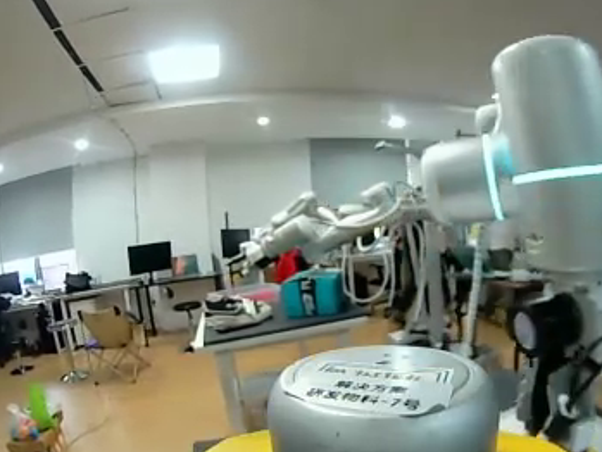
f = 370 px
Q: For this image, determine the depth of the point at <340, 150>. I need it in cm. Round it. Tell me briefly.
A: The point at <340, 150> appears at a camera distance of 539 cm.
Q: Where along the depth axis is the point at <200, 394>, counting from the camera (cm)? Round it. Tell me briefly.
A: From the viewpoint of this photo, the point at <200, 394> is 259 cm away.
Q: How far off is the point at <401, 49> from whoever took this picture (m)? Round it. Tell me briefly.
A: The camera is separated from the point at <401, 49> by 2.89 m.
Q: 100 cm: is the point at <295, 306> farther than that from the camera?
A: Yes
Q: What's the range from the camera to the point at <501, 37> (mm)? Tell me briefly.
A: The estimated depth of the point at <501, 37> from the camera is 2439 mm.
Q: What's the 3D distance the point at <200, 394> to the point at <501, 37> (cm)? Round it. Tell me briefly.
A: Between the point at <200, 394> and the point at <501, 37>, the distance is 377 cm.
